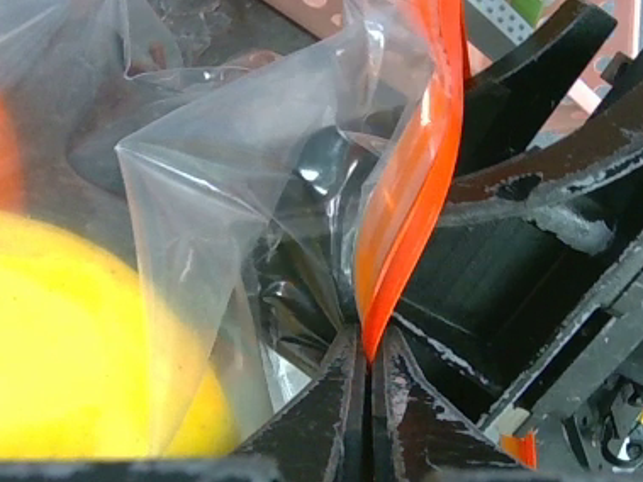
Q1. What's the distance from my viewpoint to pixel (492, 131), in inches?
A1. I'd estimate 7 inches.

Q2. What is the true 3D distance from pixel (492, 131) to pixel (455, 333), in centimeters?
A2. My estimate is 7 centimeters.

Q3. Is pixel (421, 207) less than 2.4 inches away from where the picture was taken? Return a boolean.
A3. false

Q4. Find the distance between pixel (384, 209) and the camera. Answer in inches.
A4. It's about 5 inches away.

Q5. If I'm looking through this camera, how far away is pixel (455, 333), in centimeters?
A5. Its depth is about 15 centimeters.

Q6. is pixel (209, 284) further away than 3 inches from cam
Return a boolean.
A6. true

